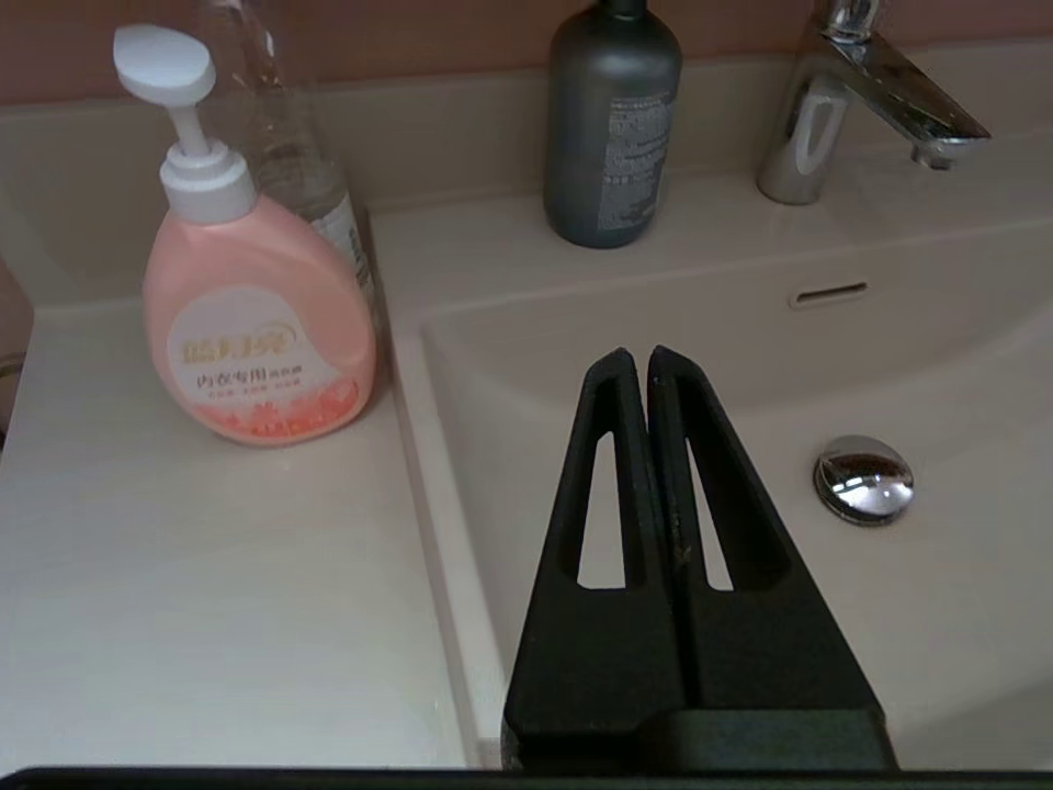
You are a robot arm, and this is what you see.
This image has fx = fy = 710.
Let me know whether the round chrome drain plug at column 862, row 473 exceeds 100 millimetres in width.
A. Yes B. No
B
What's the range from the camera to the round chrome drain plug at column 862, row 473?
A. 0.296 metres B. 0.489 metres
B
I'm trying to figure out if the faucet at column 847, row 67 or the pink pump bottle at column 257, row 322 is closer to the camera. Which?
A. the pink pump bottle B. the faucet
A
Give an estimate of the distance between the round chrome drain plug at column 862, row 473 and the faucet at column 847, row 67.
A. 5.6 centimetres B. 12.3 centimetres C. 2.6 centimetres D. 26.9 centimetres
D
